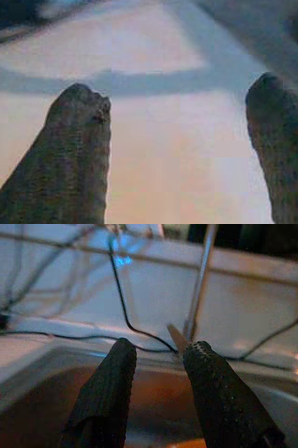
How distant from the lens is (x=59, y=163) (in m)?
0.071

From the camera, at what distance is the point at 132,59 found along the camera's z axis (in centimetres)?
29.7

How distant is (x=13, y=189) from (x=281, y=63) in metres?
0.229

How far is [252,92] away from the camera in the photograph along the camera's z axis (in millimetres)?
101

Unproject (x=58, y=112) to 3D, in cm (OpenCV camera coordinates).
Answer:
(-1.8, 0.0, 8.6)

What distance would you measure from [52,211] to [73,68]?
239 mm

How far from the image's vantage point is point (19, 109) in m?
0.255

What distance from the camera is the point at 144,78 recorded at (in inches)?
10.57

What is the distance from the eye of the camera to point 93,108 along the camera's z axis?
90 mm

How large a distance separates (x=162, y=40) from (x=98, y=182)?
0.252 meters

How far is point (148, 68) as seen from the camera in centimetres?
28.2

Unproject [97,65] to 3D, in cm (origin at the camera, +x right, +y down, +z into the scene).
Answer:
(-3.6, -3.1, 29.5)

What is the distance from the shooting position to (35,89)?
276mm

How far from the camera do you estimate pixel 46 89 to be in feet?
0.898

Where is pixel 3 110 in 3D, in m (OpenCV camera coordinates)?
(-0.086, 0.000, 0.256)

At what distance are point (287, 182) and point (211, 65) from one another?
20.2cm

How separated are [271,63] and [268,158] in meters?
0.192
